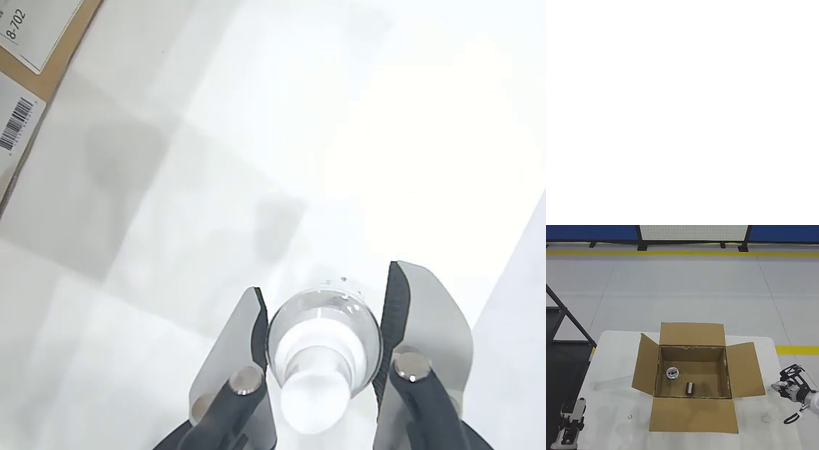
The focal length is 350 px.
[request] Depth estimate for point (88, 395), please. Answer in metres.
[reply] about 0.231 meters
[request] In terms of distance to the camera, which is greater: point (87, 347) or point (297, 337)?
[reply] point (87, 347)
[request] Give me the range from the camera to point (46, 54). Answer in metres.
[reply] about 0.252 meters
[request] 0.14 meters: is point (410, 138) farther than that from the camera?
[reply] yes
